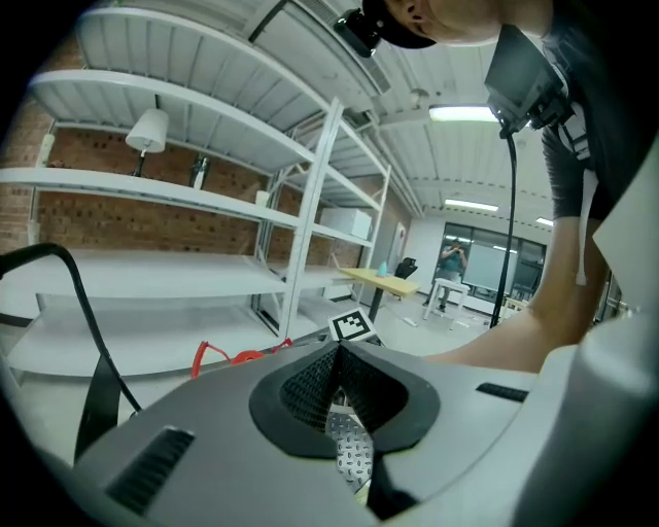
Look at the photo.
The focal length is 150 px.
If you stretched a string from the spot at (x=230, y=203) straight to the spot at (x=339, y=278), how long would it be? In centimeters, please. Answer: 107.4 cm.
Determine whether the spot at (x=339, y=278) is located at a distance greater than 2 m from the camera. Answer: No.
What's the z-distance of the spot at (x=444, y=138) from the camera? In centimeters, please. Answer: 168.4 cm.
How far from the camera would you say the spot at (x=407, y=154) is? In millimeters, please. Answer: 2434 mm.
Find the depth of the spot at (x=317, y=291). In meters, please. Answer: 2.164 m.
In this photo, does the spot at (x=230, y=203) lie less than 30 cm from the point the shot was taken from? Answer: No.
